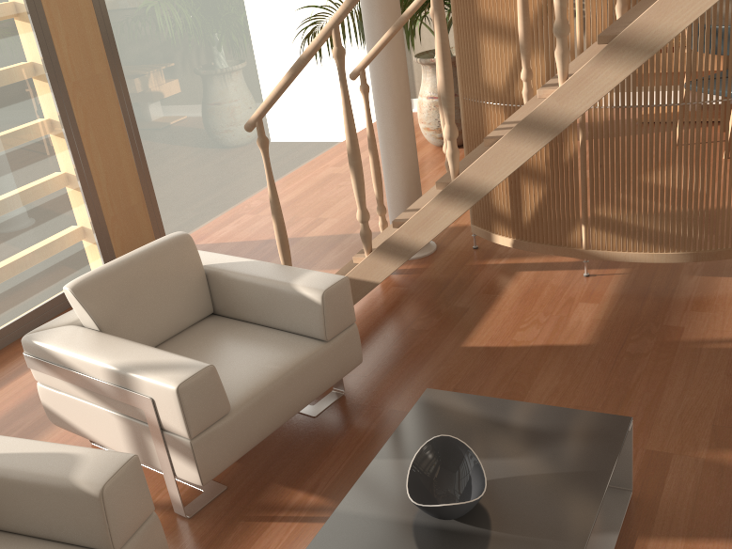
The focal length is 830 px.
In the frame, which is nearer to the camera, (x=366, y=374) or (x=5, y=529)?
(x=5, y=529)

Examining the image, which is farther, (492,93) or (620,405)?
(492,93)

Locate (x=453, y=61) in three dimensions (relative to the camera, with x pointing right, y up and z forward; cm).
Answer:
(66, 161, 638)

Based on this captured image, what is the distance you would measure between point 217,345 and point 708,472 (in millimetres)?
1807

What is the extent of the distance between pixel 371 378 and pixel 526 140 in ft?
4.14

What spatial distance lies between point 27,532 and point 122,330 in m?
0.98

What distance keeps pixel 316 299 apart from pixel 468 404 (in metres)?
0.72

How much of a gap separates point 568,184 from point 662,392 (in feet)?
4.20

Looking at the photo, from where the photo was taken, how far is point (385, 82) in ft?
14.4

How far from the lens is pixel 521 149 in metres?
2.93

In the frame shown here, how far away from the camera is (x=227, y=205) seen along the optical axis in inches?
238

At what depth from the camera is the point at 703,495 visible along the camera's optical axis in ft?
8.61

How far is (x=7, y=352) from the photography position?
4.36m

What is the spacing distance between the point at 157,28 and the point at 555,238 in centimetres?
285

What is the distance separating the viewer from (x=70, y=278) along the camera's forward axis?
15.7 feet

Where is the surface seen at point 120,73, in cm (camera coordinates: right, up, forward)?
(-146, 119, 504)

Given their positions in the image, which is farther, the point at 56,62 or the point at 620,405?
the point at 56,62

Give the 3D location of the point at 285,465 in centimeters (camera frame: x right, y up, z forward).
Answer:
(-30, -71, 310)

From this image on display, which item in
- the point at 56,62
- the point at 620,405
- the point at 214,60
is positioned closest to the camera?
the point at 620,405

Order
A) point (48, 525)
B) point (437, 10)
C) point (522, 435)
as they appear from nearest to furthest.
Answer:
point (48, 525) < point (522, 435) < point (437, 10)

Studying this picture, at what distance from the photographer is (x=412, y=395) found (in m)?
3.42

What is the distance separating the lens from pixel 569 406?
3.19 metres

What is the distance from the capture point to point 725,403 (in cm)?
306
